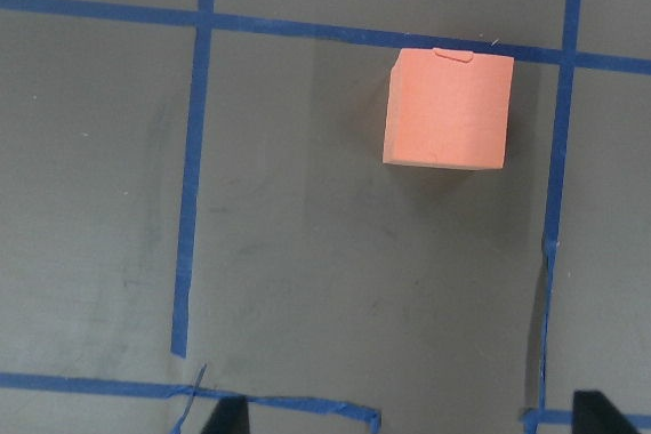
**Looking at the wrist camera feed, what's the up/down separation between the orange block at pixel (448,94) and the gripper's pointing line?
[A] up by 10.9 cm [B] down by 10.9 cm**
A

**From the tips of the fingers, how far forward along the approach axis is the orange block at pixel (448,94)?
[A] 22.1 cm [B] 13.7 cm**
B

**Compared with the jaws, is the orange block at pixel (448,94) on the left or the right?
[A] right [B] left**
A

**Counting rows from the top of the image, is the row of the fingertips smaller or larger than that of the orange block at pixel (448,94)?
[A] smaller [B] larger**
B

